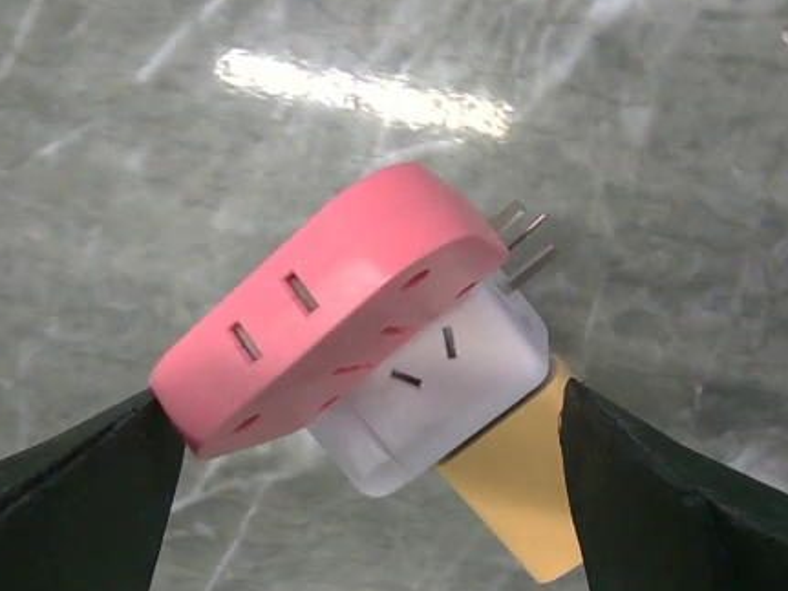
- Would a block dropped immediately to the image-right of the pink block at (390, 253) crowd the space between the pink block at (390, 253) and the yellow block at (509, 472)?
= yes
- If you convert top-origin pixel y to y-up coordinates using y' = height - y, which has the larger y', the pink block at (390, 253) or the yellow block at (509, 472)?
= the pink block
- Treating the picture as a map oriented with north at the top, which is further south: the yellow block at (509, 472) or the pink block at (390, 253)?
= the yellow block
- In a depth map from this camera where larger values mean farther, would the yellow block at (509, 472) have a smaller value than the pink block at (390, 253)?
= no
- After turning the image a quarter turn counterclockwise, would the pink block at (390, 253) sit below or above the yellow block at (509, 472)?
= below
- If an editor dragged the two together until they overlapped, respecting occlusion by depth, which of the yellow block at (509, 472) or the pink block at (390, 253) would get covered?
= the yellow block
